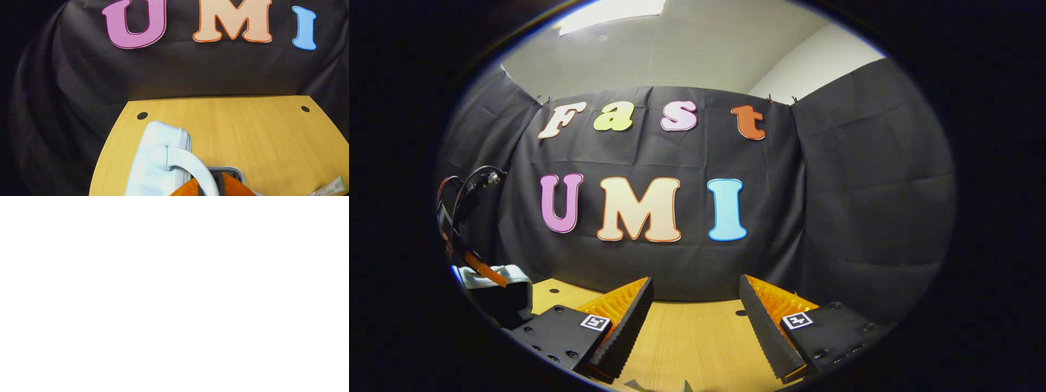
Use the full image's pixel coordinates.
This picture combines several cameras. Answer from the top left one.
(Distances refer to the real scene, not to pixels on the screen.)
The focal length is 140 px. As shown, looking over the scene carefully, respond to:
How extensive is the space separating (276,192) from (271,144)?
0.202m

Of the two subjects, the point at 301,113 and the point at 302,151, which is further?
the point at 301,113

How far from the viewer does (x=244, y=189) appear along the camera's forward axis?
0.081 m

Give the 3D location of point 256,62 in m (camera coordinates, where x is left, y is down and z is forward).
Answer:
(-0.343, -0.194, 0.529)

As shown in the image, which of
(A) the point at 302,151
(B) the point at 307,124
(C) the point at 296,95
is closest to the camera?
(A) the point at 302,151

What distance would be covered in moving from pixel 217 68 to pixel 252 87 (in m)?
0.211

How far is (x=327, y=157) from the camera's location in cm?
22.8

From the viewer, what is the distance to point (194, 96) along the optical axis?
2.264 feet

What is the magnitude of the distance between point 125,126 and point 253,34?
27.86 inches

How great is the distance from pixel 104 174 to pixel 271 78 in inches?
33.77

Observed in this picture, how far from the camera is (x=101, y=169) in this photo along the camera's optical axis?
416mm

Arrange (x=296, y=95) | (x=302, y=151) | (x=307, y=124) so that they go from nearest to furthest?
(x=302, y=151), (x=307, y=124), (x=296, y=95)

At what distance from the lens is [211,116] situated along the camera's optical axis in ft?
1.837

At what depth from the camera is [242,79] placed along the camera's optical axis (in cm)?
58.8

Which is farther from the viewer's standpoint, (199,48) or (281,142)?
(199,48)

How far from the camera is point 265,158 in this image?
0.334 meters

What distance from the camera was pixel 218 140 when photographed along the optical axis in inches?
17.48

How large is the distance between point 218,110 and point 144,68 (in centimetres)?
39.7

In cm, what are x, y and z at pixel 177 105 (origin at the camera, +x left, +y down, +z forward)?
(-1.4, 4.2, 66.1)

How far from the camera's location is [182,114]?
1.967 ft

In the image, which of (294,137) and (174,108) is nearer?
(294,137)

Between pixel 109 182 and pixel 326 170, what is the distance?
764 millimetres

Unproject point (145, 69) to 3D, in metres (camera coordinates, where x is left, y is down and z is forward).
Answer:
(0.135, -0.148, 0.628)
